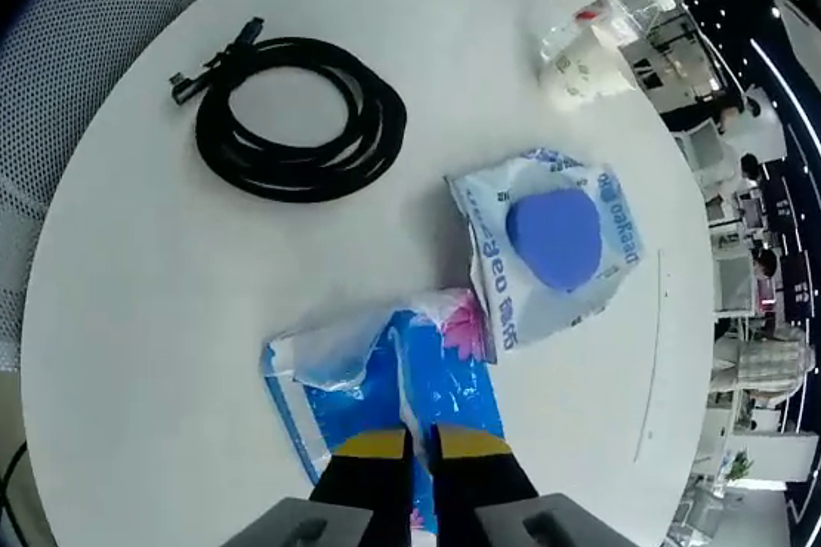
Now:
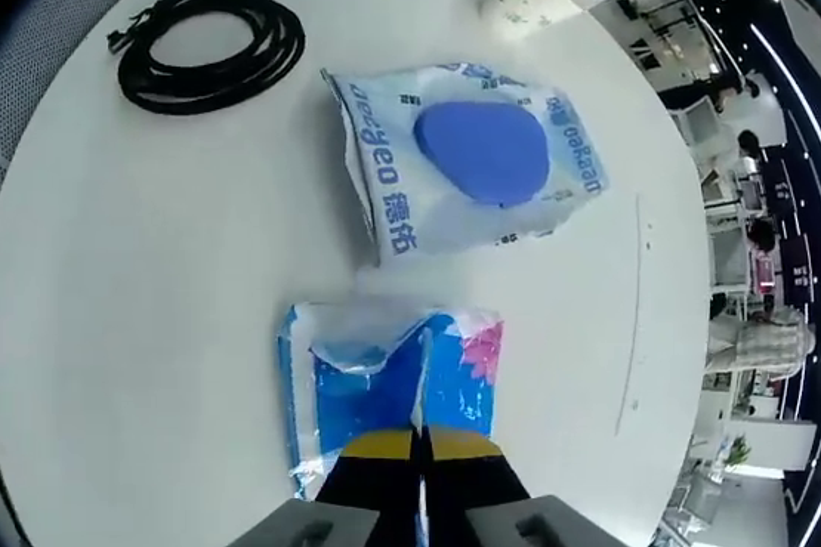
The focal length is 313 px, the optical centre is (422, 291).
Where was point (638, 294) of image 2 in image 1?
[657, 342]
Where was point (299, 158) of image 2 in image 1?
[415, 257]
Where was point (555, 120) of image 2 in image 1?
[604, 197]
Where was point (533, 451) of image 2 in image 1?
[574, 483]
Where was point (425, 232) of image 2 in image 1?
[521, 327]
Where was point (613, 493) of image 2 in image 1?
[628, 513]
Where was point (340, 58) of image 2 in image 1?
[436, 141]
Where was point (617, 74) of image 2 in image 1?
[642, 123]
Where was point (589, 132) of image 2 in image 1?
[624, 196]
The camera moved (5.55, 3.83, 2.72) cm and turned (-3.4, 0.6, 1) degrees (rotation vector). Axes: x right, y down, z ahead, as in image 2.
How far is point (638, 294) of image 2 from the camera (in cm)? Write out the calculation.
In image 1: (657, 342)
Lens distortion: too large to triangulate
Depth ≈ 30.0 cm
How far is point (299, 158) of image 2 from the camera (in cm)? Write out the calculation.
In image 1: (415, 257)
Lens distortion: too large to triangulate
Depth ≈ 13.7 cm
